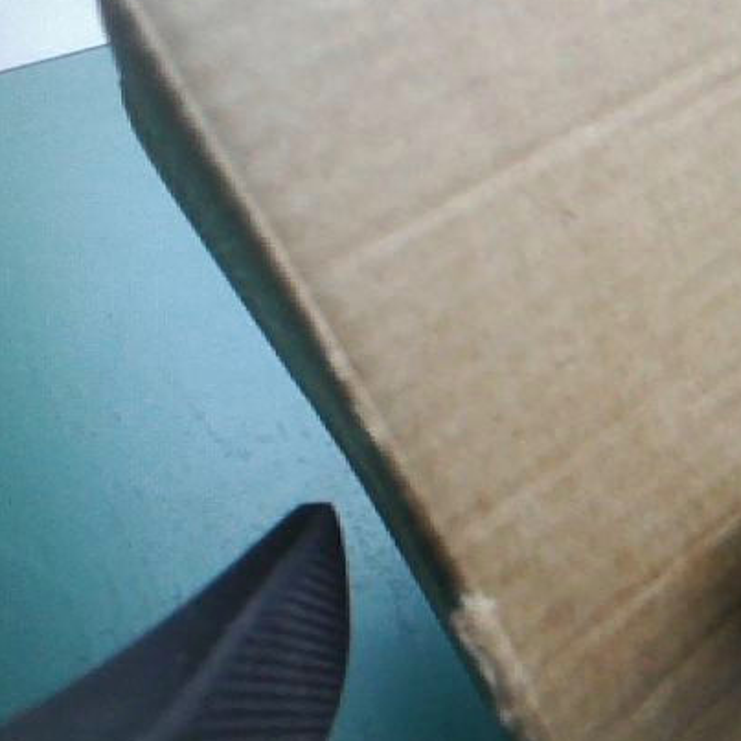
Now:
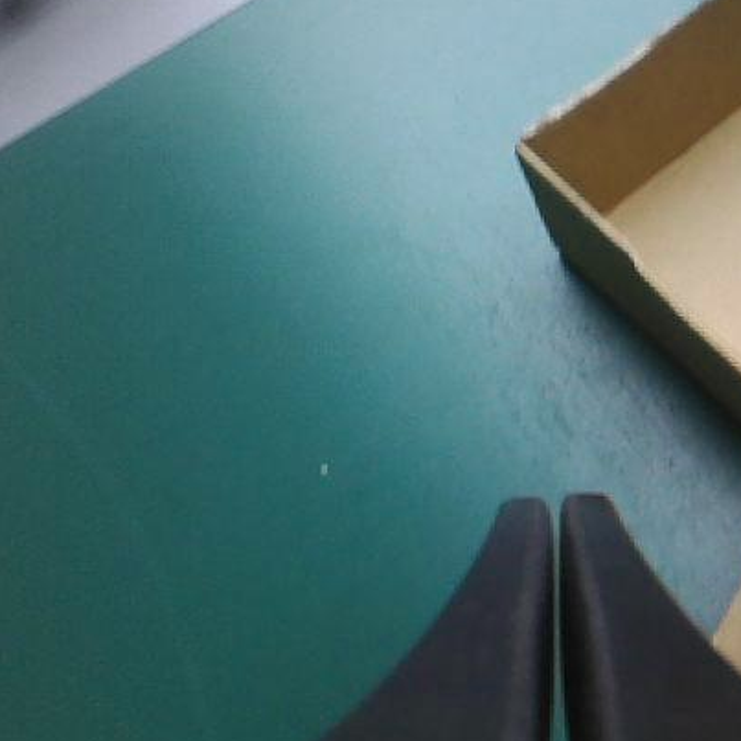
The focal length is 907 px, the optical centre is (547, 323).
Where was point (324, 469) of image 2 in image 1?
out of view
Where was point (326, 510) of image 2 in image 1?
out of view
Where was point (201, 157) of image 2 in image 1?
out of view
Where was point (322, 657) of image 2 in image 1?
out of view
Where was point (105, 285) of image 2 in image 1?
out of view
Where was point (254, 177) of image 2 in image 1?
out of view
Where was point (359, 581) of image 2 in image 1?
out of view
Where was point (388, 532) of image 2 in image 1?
out of view
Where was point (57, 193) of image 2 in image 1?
out of view
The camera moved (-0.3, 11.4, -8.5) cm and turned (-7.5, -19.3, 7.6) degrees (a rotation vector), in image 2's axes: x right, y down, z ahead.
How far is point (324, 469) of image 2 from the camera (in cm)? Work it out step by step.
Match in image 1: out of view, so can't triangulate
Estimated depth ≈ 41.5 cm
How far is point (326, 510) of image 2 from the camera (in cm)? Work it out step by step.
Match in image 1: out of view, so can't triangulate
Estimated depth ≈ 40.7 cm
